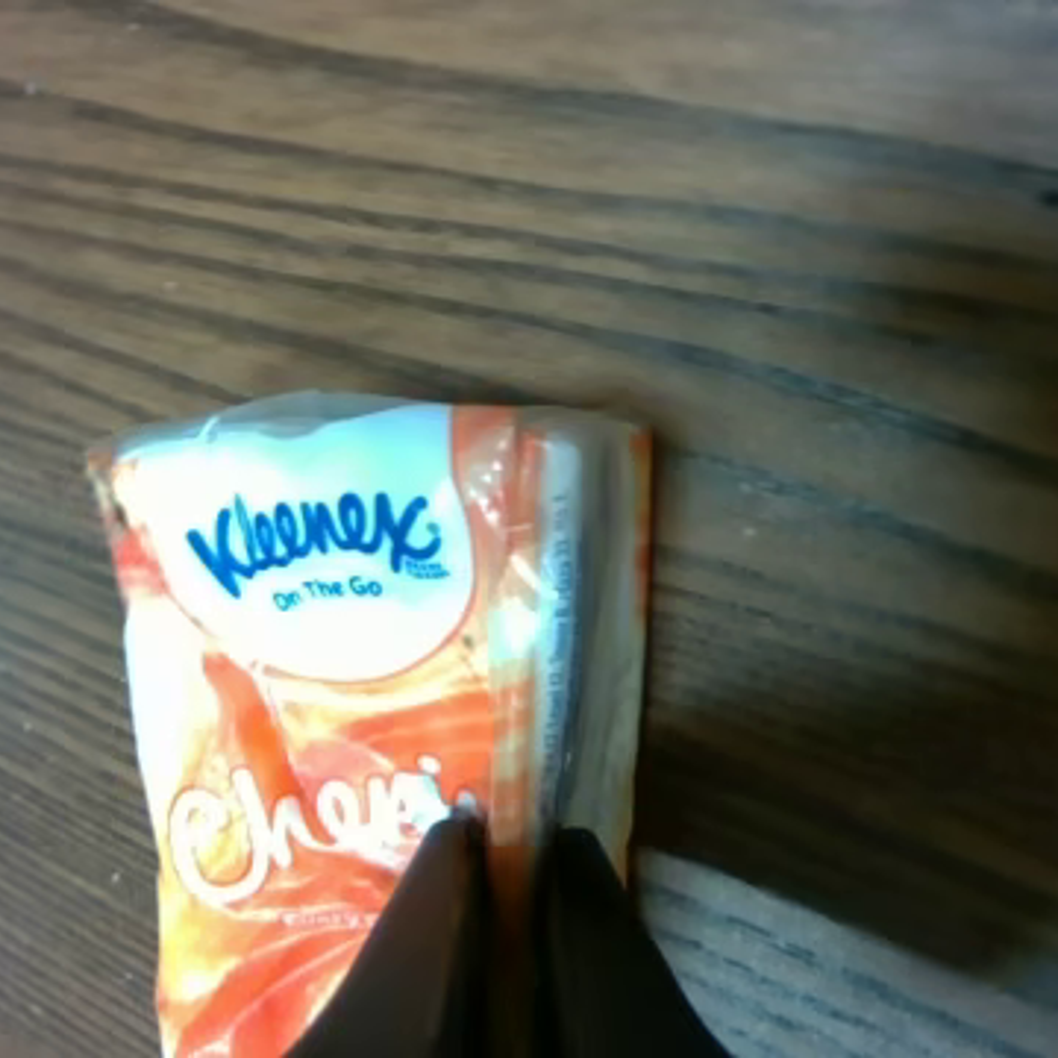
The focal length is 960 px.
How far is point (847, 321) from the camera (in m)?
0.087
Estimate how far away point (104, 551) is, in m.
0.132
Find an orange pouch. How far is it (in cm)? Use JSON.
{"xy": [380, 548], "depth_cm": 9.2}
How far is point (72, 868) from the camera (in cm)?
14.7
